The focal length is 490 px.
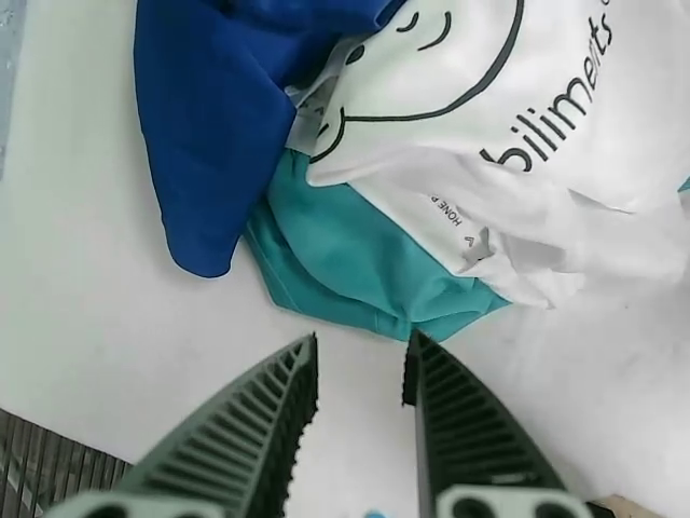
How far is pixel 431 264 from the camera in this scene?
223 mm

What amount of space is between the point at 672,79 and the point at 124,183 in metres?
0.30

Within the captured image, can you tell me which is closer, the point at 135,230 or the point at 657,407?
the point at 657,407

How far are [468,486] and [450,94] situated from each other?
0.14 meters

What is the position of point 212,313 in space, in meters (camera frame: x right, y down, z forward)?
(-0.083, 0.034, 0.302)

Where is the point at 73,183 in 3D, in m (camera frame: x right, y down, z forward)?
(-0.177, -0.049, 0.318)

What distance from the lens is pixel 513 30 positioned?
7.18 inches

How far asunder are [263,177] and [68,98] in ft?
0.56

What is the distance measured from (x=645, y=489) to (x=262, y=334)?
0.22 meters

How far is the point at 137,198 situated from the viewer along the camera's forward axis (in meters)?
0.31

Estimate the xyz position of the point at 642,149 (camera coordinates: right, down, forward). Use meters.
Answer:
(0.123, -0.045, 0.203)

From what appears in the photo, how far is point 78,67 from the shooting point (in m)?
0.31

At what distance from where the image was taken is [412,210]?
0.715 feet

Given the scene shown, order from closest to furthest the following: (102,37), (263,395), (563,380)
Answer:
(263,395), (563,380), (102,37)

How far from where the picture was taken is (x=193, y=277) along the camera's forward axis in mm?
303

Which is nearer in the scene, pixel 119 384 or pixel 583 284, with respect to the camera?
pixel 583 284

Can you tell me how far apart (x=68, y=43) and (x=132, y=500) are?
328 millimetres

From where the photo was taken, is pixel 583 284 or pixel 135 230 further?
pixel 135 230

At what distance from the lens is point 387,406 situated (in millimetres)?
280

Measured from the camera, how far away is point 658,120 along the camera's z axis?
0.680ft

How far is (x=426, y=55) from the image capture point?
18.1 centimetres

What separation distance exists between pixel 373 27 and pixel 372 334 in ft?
0.52

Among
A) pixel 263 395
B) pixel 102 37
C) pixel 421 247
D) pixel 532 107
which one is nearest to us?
pixel 263 395
